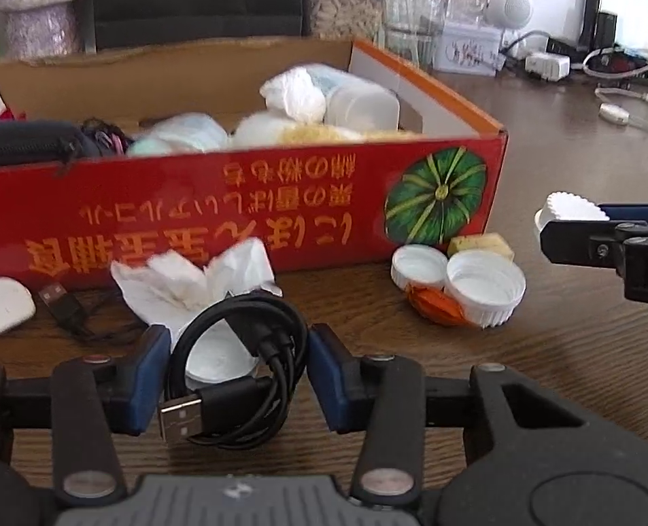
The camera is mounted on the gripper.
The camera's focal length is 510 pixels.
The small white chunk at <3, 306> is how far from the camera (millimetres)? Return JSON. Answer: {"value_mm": 194}
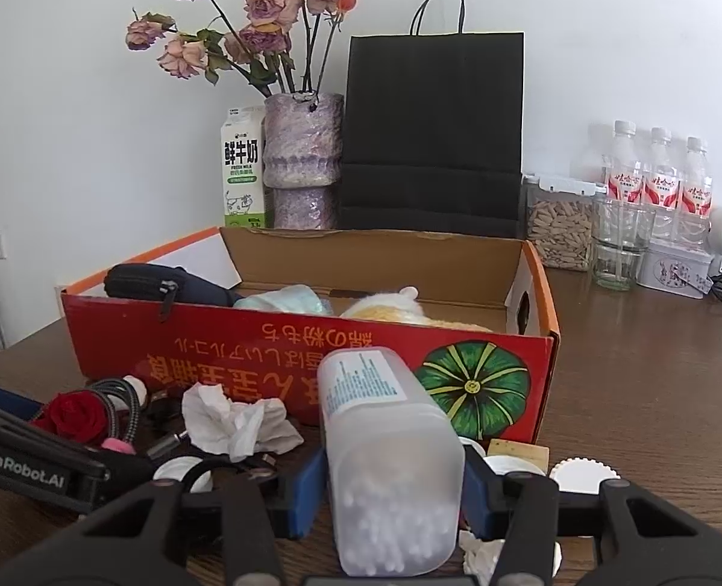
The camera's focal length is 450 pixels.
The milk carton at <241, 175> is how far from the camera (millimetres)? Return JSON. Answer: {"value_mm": 709}
